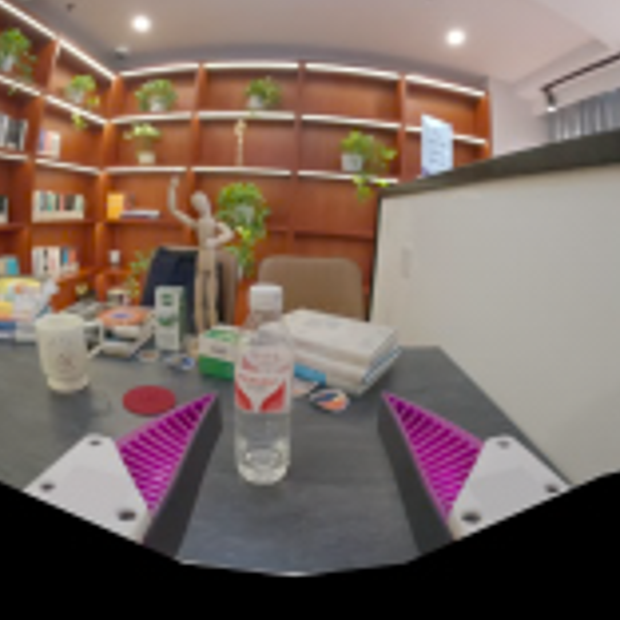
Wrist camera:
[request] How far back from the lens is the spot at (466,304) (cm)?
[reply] That's 70 cm.
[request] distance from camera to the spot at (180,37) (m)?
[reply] Somewhere near 1.89 m.
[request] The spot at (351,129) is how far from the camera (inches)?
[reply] Somewhere near 96 in.
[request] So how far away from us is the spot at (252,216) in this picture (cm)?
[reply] Roughly 242 cm from the viewpoint.
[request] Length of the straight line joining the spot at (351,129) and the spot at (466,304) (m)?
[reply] Somewhere around 2.23 m.
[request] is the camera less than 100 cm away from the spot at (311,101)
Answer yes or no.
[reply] No
